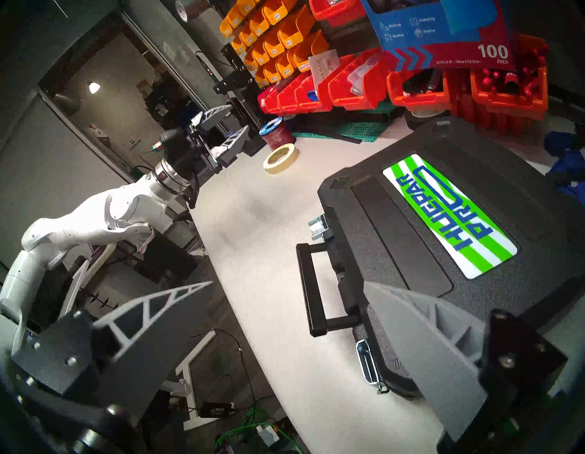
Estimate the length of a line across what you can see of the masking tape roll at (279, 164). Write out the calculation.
Actual size ≈ 11.1 cm
Edges: (265, 170), (295, 147)
Size in the image = sqrt((295 - 265)^2 + (170 - 147)^2) = 38 px
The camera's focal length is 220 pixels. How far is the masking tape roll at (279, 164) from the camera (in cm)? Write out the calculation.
Depth = focal length * actual size / size in the image = 220 * 11.1 / 38 = 64.3 cm
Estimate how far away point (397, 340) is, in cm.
7.7
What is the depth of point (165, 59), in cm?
166.8
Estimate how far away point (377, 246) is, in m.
0.20
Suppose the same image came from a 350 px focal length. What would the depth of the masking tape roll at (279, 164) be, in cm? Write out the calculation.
Depth = focal length * actual size / size in the image = 350 * 11.1 / 38 = 102.2 cm
